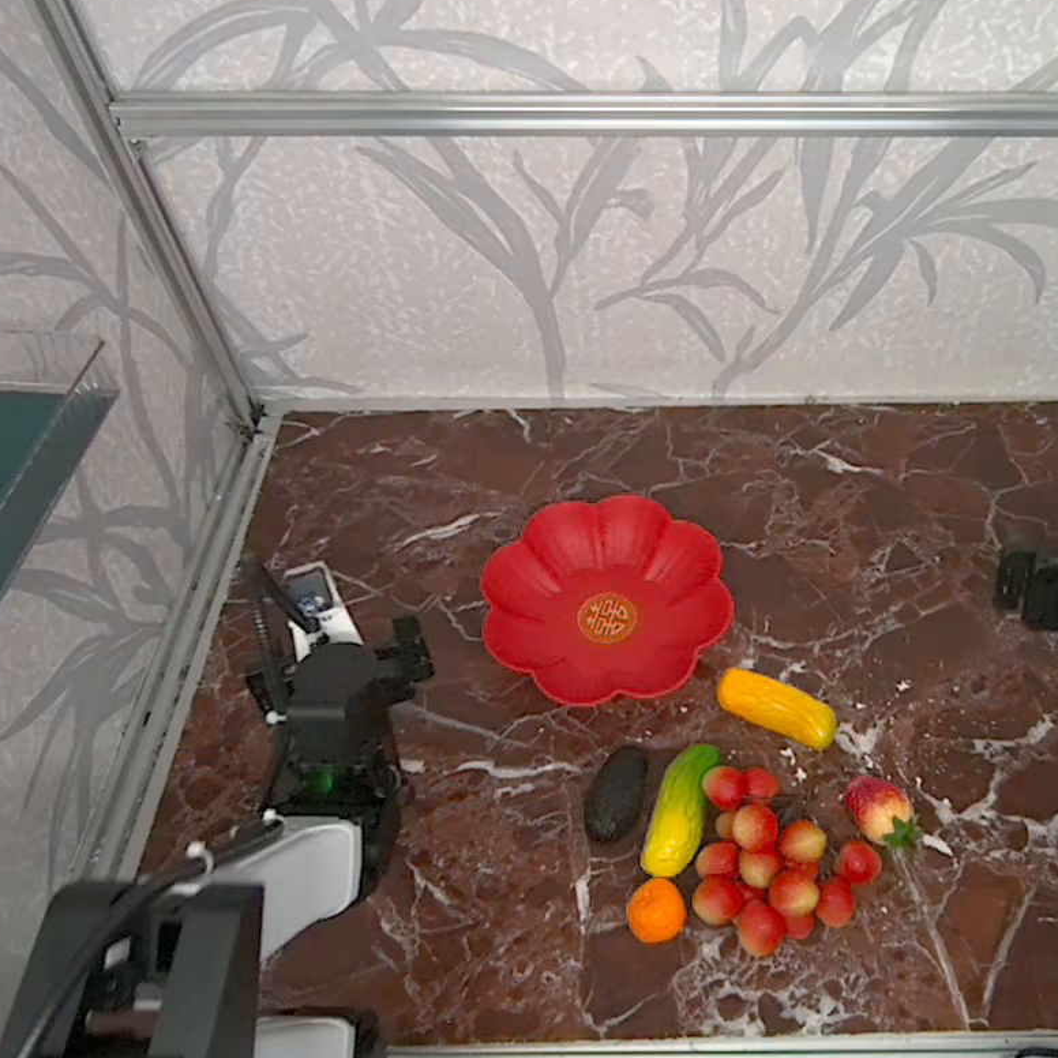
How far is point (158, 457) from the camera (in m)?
1.098
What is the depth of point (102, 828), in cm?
95.3
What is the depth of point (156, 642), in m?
1.081
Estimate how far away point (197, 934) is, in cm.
45.5
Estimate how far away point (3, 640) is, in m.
0.845
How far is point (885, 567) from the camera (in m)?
1.088
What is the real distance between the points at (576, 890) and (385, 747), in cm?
24.8
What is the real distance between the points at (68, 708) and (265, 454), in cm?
38.0
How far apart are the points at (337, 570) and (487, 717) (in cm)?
25.0
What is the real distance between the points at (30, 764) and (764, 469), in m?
0.780
